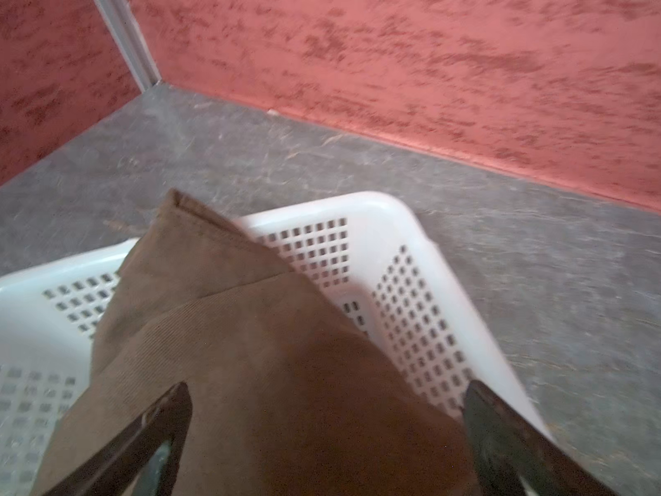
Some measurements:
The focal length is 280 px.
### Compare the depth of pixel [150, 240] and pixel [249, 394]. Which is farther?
pixel [150, 240]

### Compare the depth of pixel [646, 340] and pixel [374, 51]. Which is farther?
pixel [374, 51]

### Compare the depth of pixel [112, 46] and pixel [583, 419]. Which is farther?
pixel [112, 46]

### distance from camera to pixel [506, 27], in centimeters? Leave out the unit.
31.1

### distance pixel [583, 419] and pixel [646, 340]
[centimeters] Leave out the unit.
10.9

